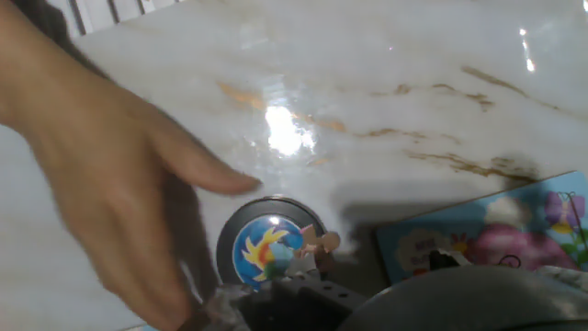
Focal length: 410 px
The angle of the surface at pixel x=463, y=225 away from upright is 89°.
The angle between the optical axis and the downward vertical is 2°.
